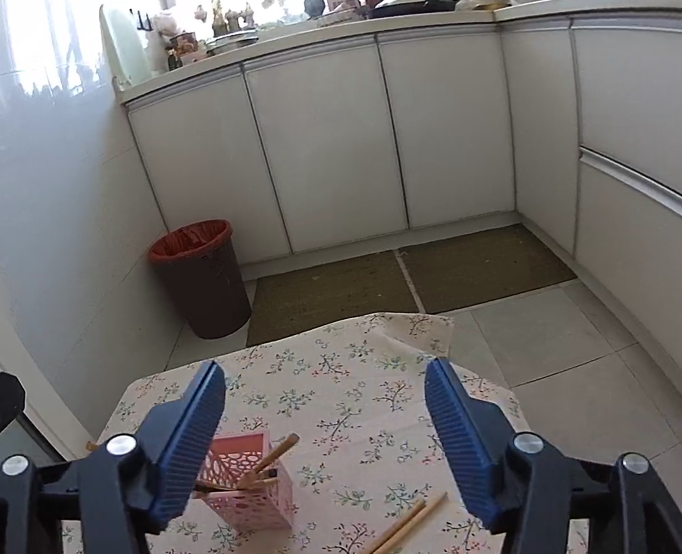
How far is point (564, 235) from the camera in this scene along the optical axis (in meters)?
0.99

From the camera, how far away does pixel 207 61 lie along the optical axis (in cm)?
95.4

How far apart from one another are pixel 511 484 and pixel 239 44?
160.1cm

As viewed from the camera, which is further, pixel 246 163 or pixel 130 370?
pixel 246 163

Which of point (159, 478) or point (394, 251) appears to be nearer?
point (159, 478)

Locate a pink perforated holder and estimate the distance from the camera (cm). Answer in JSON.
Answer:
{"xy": [247, 499], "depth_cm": 31.6}

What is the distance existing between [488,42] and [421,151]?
424 millimetres

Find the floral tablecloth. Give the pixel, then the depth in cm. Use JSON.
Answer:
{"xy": [365, 403], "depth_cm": 49.9}

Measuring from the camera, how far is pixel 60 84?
681 mm

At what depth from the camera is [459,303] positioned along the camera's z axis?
105.1 centimetres

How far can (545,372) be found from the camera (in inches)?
30.42

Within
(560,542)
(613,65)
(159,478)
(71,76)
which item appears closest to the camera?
(560,542)

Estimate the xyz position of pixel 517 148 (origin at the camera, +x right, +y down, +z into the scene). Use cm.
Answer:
(58.0, -41.6, 114.2)

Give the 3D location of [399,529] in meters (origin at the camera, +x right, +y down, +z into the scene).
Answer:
(0.061, 0.254, 0.332)

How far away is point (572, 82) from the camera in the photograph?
0.72 metres

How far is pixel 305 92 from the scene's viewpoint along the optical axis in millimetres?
1043

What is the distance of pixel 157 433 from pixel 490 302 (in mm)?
1044

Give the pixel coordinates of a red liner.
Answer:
(193, 241)

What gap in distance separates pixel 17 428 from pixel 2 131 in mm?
548

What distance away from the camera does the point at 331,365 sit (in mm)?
565
